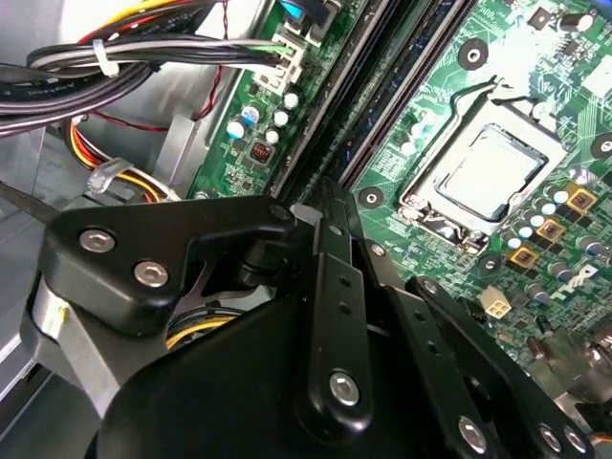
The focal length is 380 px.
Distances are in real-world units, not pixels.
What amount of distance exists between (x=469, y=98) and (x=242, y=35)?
10.1 cm

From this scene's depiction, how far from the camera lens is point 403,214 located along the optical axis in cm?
18.9

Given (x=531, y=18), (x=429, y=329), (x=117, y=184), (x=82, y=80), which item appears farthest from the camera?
(x=117, y=184)

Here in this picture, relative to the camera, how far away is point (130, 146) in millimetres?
196

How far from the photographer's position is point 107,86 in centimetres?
12.0

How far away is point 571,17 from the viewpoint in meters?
0.144

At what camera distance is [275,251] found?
11.4cm

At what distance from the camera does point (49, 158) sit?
0.526ft

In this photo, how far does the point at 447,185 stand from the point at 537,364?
137mm

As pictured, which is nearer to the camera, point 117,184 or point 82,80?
point 82,80

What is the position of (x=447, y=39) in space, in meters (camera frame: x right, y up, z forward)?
(0.057, 0.074, 0.150)

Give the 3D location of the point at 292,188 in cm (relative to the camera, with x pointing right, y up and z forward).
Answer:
(-0.6, 1.8, 18.3)

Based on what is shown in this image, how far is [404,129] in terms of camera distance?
170 millimetres

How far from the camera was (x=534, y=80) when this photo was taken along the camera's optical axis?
0.514ft

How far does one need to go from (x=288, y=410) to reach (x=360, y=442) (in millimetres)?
13

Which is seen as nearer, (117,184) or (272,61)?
(272,61)

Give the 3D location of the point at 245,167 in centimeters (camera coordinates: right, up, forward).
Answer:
(-2.8, 2.8, 18.2)

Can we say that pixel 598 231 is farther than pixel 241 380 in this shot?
Yes

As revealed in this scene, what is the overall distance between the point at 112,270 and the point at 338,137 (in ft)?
0.400

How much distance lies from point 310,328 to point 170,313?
0.028 meters

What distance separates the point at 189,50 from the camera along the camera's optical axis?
0.372 feet

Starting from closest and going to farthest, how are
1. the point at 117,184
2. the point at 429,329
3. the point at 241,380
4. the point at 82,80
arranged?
the point at 241,380 < the point at 429,329 < the point at 82,80 < the point at 117,184

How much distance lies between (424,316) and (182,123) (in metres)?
0.142
